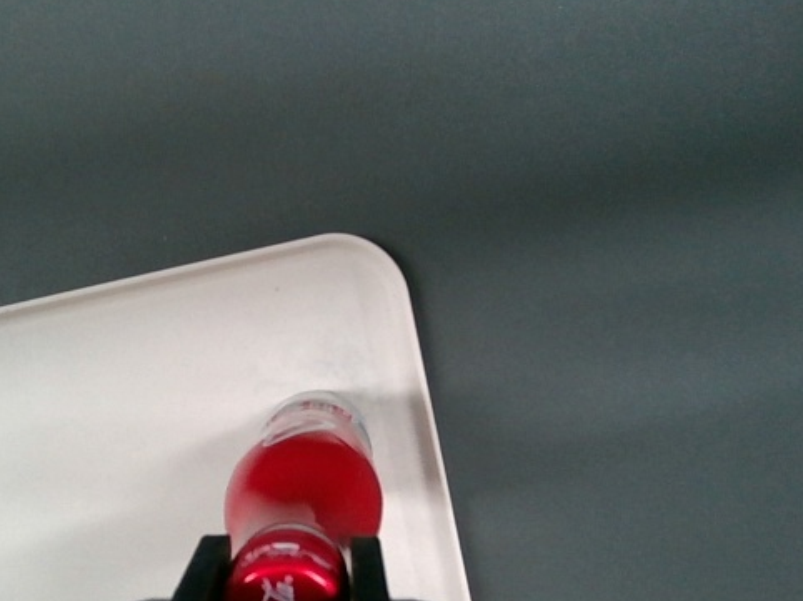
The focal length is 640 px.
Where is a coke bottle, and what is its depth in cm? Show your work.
Location: (304, 488)
Opposite edges: (229, 532), (354, 536)
Span in pixels = sqrt((354 - 229)**2 + (536 - 532)**2) = 125 px
Actual span ~ 3.4 cm
Distance from the camera = focal length * actual span / span in pixels = 640 * 3.4 / 125 = 17.4 cm
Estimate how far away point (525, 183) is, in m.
0.302
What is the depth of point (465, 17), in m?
0.297
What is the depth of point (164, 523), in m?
0.319
